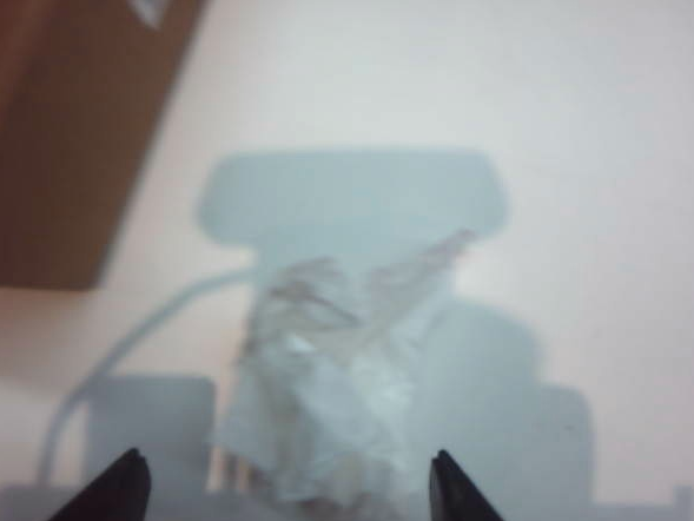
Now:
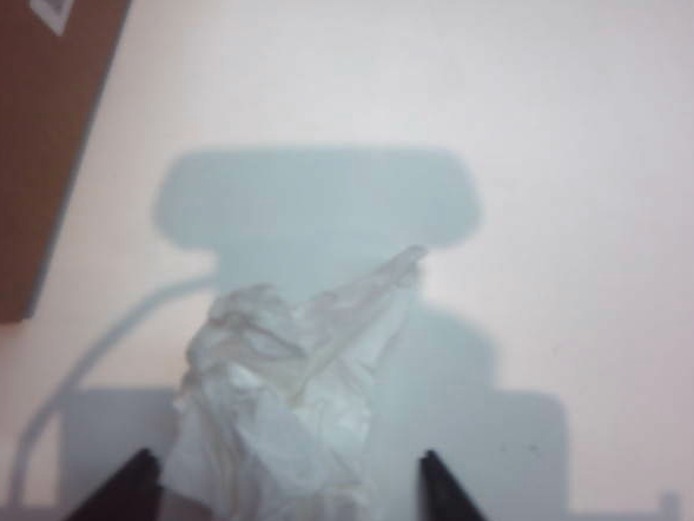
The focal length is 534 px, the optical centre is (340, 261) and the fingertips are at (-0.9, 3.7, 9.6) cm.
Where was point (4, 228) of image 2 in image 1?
[72, 209]
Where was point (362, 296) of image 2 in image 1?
[416, 273]
